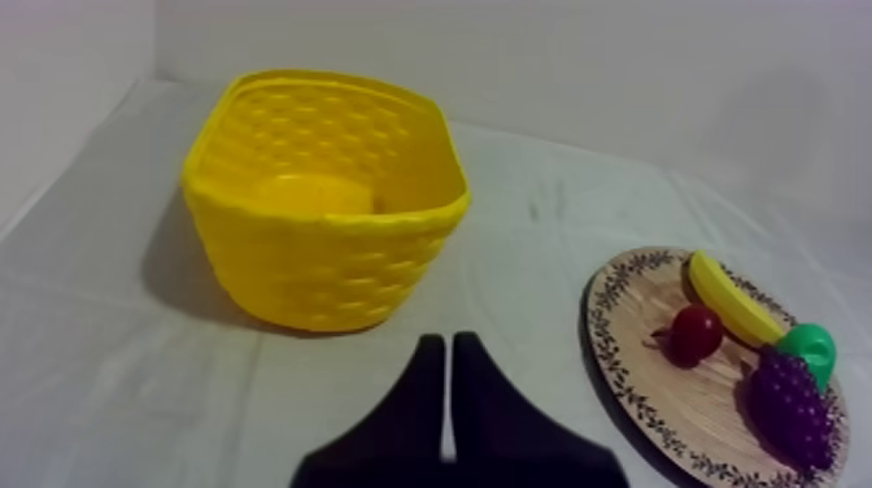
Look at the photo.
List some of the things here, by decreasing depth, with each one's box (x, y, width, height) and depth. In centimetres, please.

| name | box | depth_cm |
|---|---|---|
| yellow plastic basket | [182, 70, 288, 262] | 47.1 |
| yellow banana | [688, 250, 97, 97] | 43.4 |
| red cherry | [668, 304, 56, 62] | 38.9 |
| green toy pepper | [776, 323, 61, 69] | 37.7 |
| round wooden plate | [585, 248, 264, 240] | 36.0 |
| purple grape bunch | [749, 345, 84, 126] | 33.4 |

